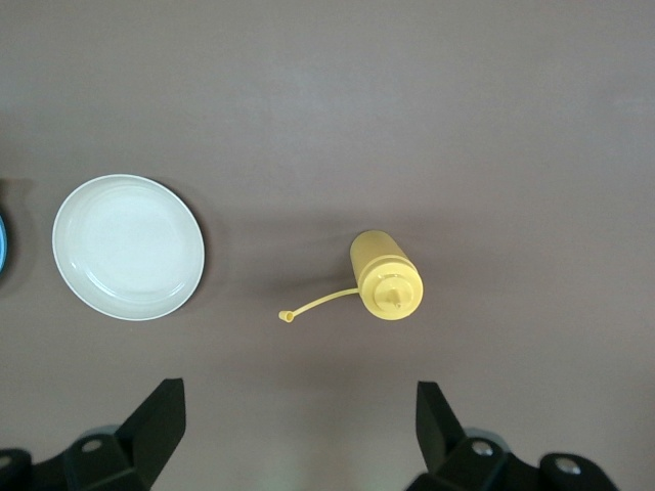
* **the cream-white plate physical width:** 19.8 centimeters
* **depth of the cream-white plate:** 53.9 centimeters
